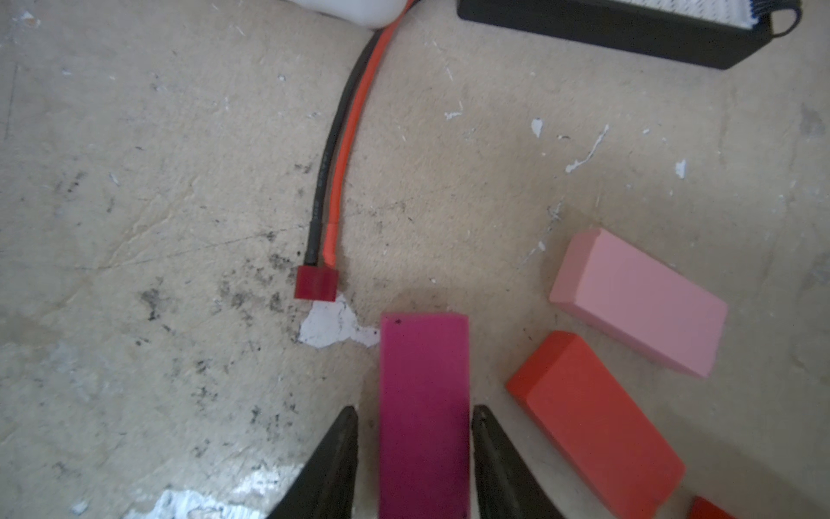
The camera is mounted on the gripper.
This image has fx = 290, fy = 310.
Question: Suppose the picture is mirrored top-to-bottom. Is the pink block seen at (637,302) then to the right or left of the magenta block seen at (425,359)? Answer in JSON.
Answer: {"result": "right"}

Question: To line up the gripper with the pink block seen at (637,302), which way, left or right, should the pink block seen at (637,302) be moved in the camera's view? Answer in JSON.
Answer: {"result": "left"}

